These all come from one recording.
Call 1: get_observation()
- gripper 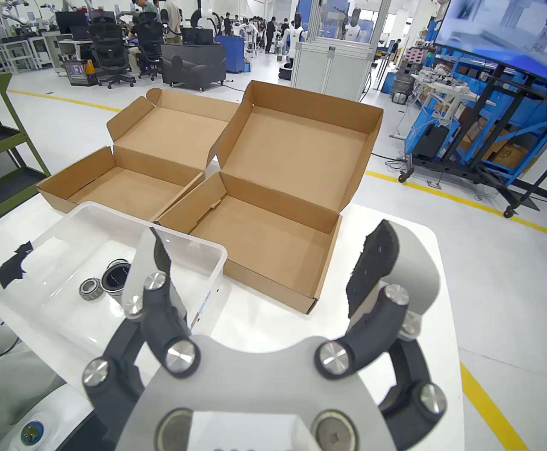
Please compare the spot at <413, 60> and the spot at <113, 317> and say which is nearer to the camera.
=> The spot at <113, 317>, I think.
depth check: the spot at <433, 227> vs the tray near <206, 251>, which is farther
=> The spot at <433, 227> is the farther one.
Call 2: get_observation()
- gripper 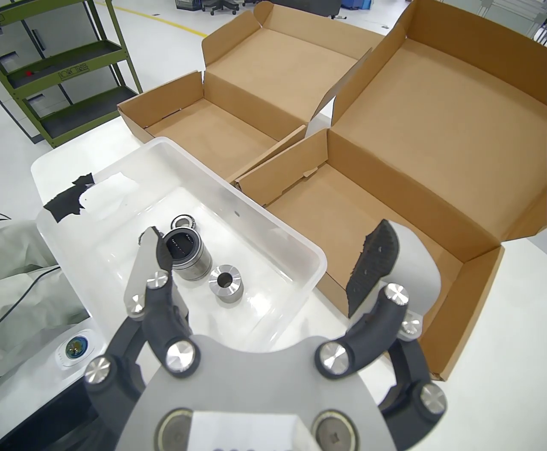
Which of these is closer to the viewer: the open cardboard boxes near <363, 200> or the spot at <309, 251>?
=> The spot at <309, 251>, by the look of it.
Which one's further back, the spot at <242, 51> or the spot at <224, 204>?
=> The spot at <242, 51> lies farther out.
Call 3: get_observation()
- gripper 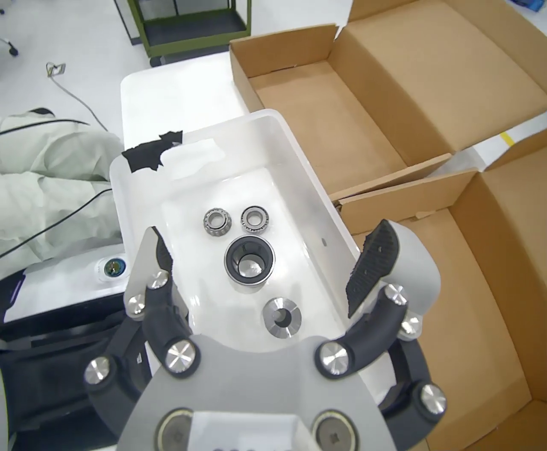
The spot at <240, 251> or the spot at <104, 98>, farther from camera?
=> The spot at <104, 98> is farther.
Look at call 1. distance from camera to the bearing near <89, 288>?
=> It's 35cm away.
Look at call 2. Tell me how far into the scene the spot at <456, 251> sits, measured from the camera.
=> Its depth is about 29cm.
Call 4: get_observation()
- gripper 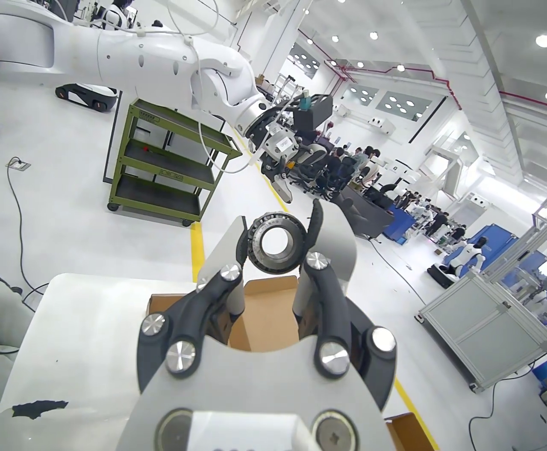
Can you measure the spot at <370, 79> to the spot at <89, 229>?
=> About 852cm.
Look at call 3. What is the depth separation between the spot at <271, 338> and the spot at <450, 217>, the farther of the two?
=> The gap is 5cm.
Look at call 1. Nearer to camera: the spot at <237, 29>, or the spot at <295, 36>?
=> The spot at <295, 36> is nearer the lens.
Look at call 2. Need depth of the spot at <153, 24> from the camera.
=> Roughly 247cm.
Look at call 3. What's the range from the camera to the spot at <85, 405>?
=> Looks like 41cm.
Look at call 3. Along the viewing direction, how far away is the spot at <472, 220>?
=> Roughly 26cm.
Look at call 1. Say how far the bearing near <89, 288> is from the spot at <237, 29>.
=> Close to 604cm.
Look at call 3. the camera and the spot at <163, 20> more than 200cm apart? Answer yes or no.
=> no
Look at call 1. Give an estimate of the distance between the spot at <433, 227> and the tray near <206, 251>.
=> Around 163cm.
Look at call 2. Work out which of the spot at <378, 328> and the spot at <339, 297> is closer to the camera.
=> I'd say the spot at <378, 328>.
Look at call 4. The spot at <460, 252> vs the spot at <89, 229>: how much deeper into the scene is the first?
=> 233cm farther.
